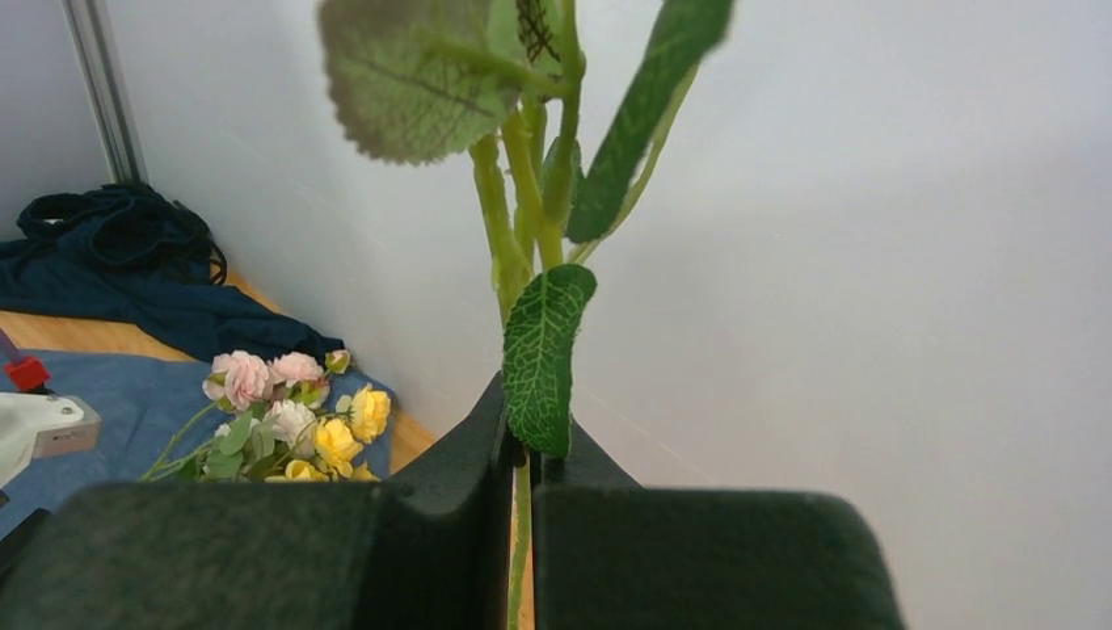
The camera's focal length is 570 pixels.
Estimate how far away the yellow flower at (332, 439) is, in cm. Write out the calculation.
Actual size ≈ 5.7 cm
Opposite edges: (320, 422), (352, 467)
Apparent size = √((352 - 320)² + (467 - 422)²) = 55 px
Distance from the camera = focal length × actual size / apparent size = 570 × 5.7 / 55 = 59.1 cm
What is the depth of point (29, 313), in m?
0.67
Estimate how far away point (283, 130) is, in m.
0.57
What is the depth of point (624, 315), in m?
0.45
